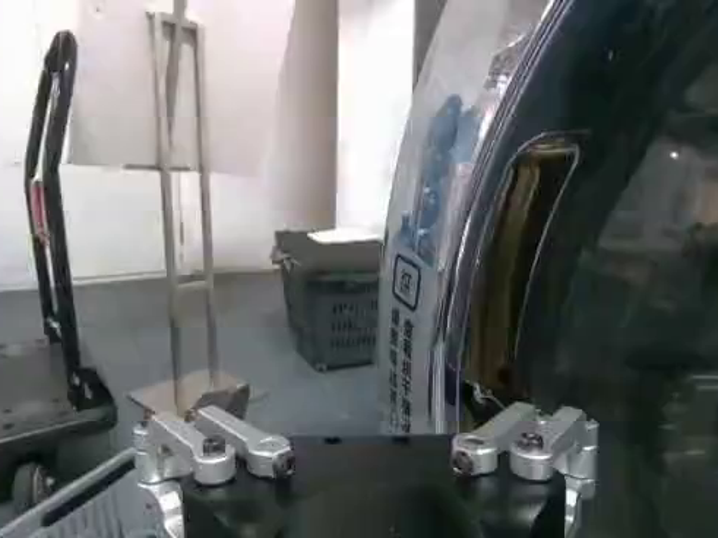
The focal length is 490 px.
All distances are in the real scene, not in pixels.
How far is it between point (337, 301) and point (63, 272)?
966mm

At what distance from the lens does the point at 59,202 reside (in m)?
0.813

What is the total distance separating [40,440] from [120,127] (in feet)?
2.382

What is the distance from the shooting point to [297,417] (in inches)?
54.38

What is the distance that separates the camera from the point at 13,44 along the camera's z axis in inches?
90.27

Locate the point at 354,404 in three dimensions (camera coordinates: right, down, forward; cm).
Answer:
(-1.5, 41.6, 148.5)

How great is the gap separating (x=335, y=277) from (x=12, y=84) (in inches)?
79.10

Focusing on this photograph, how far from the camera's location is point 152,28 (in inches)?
44.47

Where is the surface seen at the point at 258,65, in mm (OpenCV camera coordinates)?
(-284, -570, 1351)

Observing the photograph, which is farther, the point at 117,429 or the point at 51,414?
the point at 117,429

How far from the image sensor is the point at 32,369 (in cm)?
105.5

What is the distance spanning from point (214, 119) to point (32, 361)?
0.759 metres

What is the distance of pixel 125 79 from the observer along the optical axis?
1128 millimetres

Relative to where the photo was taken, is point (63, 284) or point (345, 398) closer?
point (63, 284)

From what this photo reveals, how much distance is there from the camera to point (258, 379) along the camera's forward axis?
1644 mm

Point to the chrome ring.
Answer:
[454,310]

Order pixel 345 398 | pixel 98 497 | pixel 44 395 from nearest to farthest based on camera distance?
pixel 98 497 → pixel 44 395 → pixel 345 398

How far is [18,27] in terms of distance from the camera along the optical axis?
2.291 m
